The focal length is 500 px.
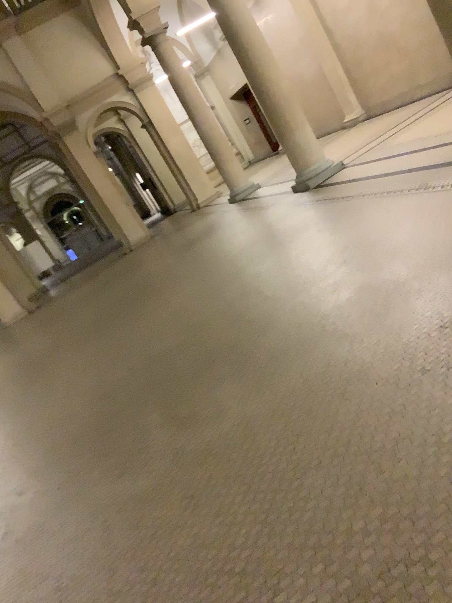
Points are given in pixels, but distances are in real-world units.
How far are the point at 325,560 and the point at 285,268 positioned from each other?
11.2ft

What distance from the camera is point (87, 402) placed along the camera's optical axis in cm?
465

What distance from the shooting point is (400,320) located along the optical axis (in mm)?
2832

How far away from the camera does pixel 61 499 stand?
3.10 meters

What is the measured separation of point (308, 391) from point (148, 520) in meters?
1.04

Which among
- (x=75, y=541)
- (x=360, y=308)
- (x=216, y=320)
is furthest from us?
(x=216, y=320)

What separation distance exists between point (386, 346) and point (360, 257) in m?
1.61

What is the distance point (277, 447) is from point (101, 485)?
4.04ft

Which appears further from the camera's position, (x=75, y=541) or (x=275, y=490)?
(x=75, y=541)

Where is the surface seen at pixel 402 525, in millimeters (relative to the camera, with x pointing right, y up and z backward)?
(586, -758, -1652)

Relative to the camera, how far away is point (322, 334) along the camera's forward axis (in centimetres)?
324

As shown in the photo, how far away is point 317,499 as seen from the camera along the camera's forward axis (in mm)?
1955

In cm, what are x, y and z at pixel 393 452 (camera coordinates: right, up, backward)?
(66, -61, -196)

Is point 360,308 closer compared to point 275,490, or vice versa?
point 275,490

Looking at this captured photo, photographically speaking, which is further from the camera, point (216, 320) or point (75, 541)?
point (216, 320)

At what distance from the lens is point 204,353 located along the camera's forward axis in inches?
161

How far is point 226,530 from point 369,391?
36.2 inches

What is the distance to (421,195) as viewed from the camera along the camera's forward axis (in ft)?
15.5

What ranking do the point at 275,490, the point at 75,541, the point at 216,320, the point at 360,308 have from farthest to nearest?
the point at 216,320 > the point at 360,308 > the point at 75,541 > the point at 275,490

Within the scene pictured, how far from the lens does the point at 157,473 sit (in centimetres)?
277

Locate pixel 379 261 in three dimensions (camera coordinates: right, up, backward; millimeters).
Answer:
(1179, 257, -3828)

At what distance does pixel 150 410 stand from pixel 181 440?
2.44 feet

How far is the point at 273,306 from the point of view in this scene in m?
4.20
